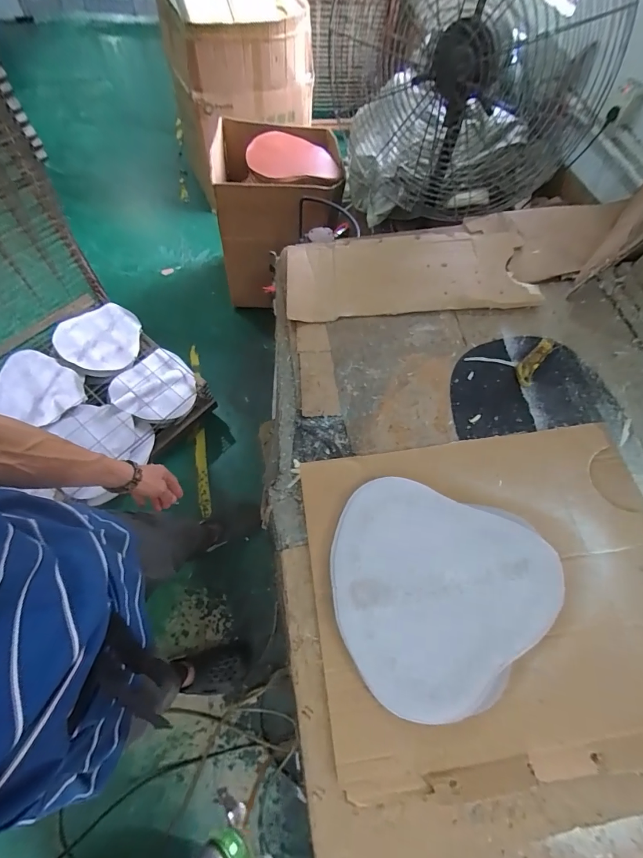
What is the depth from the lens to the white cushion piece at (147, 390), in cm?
142.5
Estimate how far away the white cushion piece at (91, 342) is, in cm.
151.9
